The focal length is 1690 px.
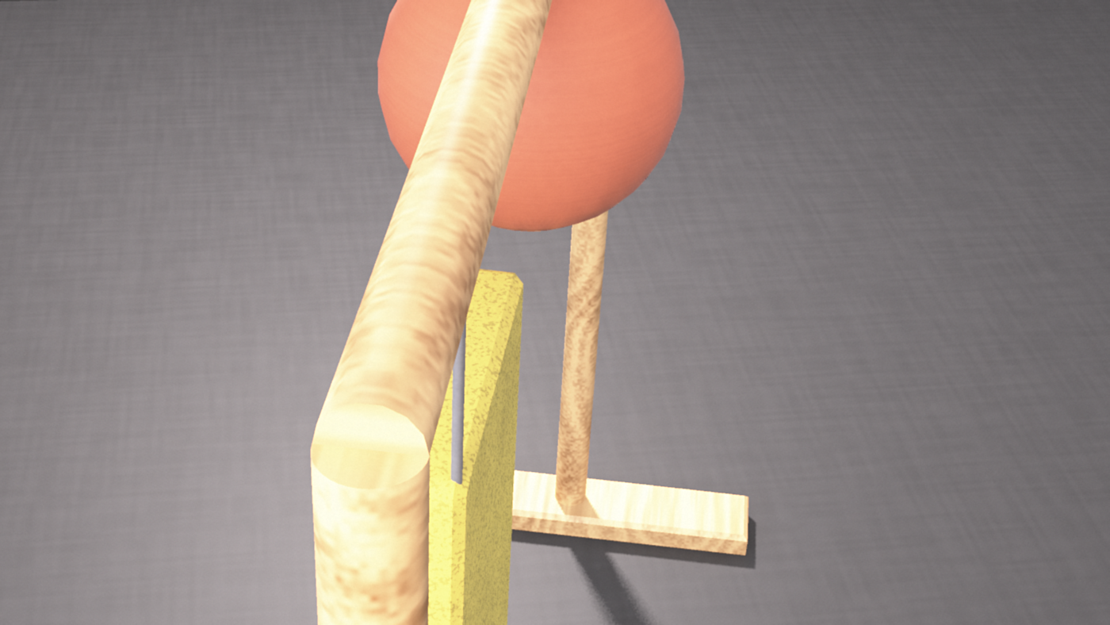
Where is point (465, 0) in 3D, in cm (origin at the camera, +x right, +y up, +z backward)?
(-1.8, 6.3, -34.1)

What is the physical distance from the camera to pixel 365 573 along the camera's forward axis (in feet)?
0.651

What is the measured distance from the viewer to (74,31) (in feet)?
3.736

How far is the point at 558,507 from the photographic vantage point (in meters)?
0.751

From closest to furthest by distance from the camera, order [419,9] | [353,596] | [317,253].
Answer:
[353,596], [419,9], [317,253]

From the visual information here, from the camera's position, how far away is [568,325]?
700 millimetres

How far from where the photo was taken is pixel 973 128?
3.573 feet

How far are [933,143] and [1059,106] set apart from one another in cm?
11.2

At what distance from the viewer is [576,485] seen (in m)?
0.746

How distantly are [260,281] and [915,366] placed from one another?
0.348 m

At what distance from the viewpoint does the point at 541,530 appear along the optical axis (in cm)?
75.1

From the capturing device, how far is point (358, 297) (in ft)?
2.946

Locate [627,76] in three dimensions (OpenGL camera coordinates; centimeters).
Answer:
(1.5, 4.8, -34.3)

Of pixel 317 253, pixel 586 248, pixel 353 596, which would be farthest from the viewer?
pixel 317 253

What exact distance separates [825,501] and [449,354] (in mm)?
594

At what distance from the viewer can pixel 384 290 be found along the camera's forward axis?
21.3 cm

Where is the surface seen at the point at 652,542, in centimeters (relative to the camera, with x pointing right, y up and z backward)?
(4.3, -10.2, -74.8)

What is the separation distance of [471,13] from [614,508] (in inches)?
19.29

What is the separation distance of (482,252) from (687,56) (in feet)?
3.092

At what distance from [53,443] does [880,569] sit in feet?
1.258

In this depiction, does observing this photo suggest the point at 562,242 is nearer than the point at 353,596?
No

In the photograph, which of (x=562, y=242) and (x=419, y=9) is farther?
(x=562, y=242)
